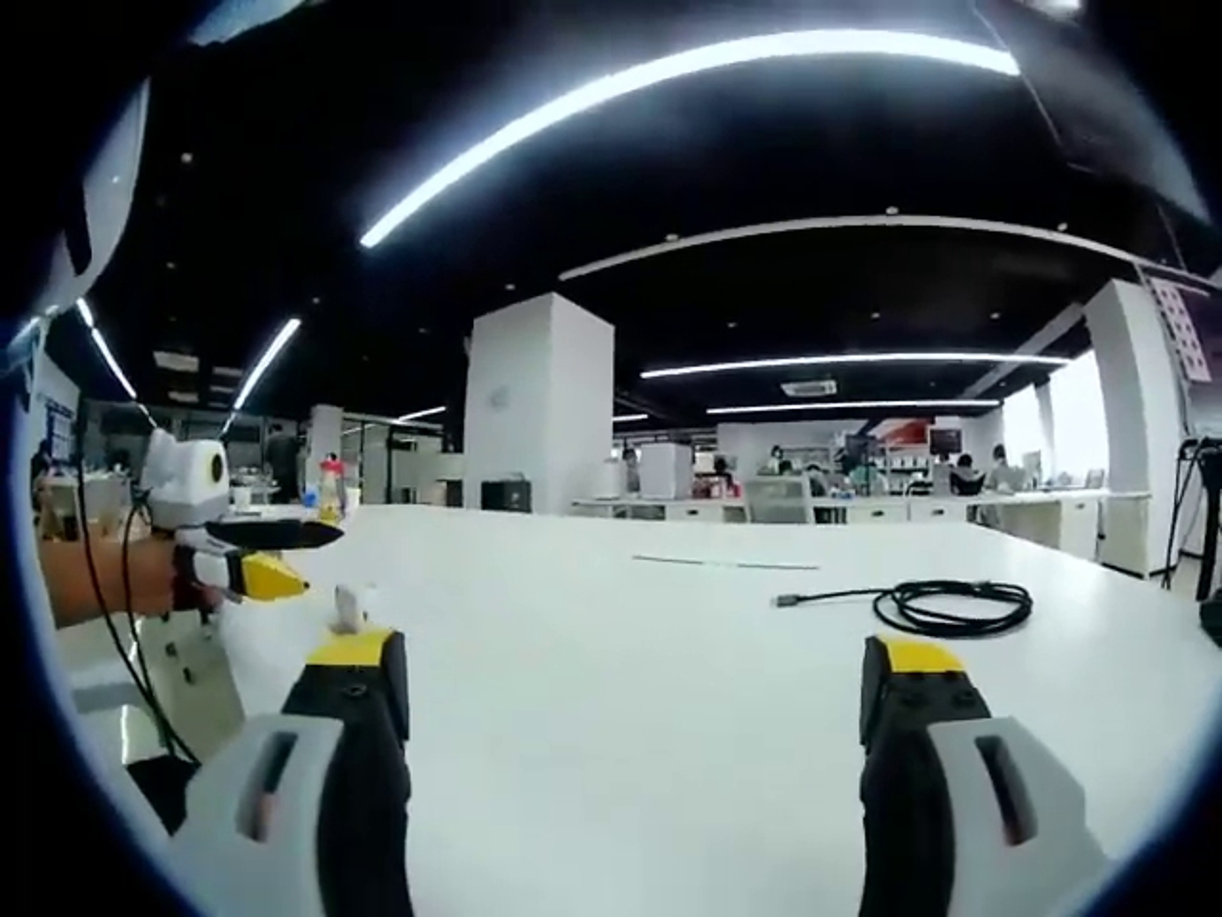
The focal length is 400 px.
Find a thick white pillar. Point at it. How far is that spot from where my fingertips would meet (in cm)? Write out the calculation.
Where the fingertips would meet: pixel (665, 630), depth ≈ 12.8 cm
Thick white pillar: pixel (541, 373), depth ≈ 352.4 cm
Ahead = object depth − fingertip depth = 352.4 − 12.8 = 339.6 cm
Right of the fingertips ≈ -84.0 cm
Down from the fingertips ≈ -89.8 cm
Total distance = √(ahead² + right² + down²) = √(339.6² + (-84.0)² + (-89.8)²) = 361.2 cm
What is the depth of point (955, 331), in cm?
358.8
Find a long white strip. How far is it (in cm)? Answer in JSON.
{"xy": [930, 402], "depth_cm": 495.9}
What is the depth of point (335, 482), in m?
0.874
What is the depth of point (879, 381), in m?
5.213
